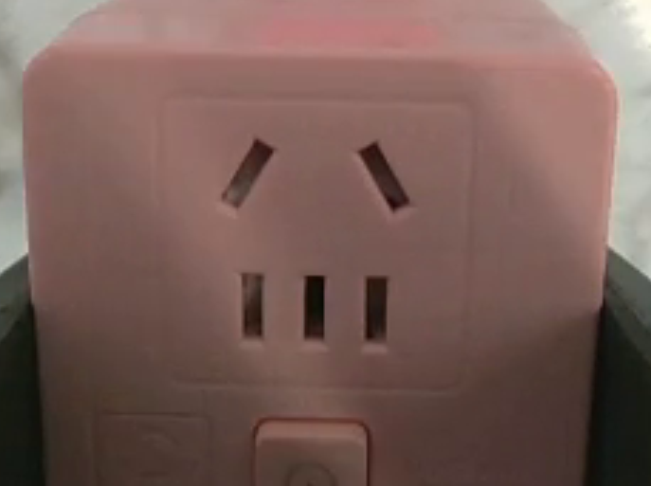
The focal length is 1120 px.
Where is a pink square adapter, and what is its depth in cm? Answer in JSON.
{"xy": [322, 186], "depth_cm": 11.0}
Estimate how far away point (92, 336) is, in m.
0.114
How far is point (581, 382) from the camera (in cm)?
11.4
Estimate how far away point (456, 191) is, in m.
0.110
